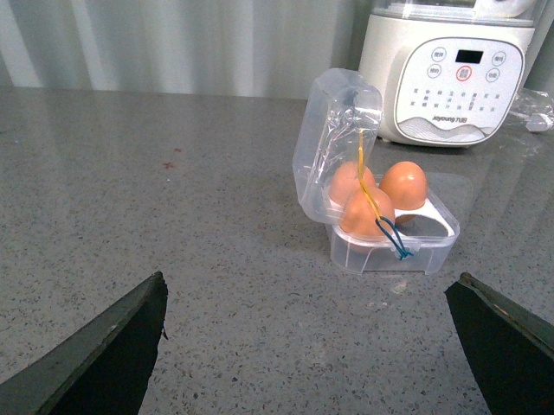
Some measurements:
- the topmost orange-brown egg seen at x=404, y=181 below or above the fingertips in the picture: Above
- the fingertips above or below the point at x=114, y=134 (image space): Below
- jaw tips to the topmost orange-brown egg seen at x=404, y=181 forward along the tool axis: 185 millimeters
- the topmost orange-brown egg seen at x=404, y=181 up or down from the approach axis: Down
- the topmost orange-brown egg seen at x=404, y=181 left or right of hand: Right
